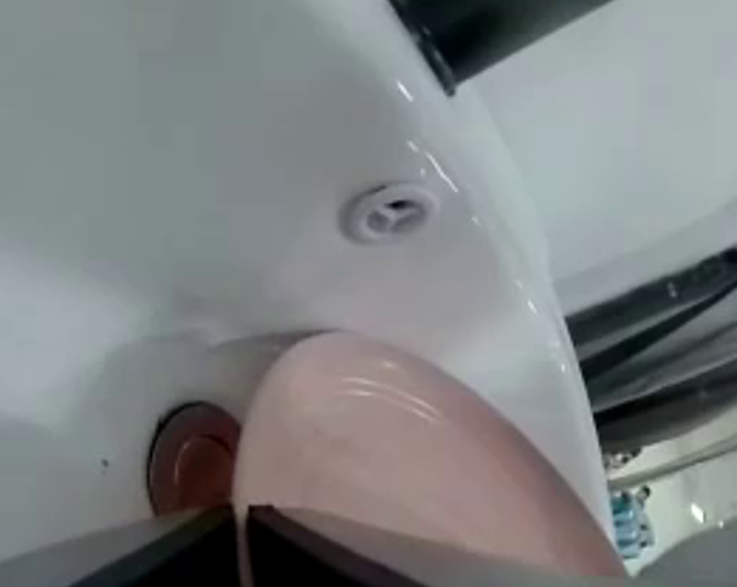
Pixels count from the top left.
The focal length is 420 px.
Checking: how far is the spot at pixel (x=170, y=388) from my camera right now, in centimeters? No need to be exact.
around 14 cm

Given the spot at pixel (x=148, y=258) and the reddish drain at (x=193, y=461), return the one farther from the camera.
the reddish drain at (x=193, y=461)

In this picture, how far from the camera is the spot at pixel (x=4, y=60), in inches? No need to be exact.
around 2 in

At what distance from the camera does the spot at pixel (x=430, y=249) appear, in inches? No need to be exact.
around 7 in

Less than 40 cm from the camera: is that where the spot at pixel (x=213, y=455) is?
yes

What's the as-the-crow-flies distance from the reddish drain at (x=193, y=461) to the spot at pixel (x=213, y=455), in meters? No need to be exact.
around 0.01 m

